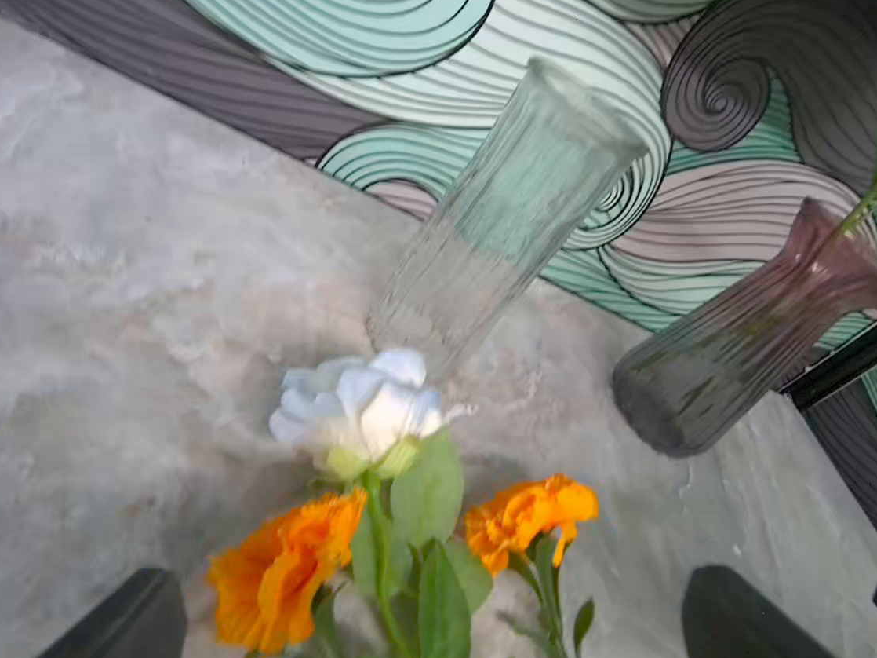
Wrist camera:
What's the left-right separation from the fingertips to the white rose at <355, 407>? Report lengths in centimeters.
Answer:
3.7 cm to the left.
Robot self-check: advance 6 cm in gripper direction; still short of the white rose at <355, 407>? Yes or no?
Answer:
Yes.
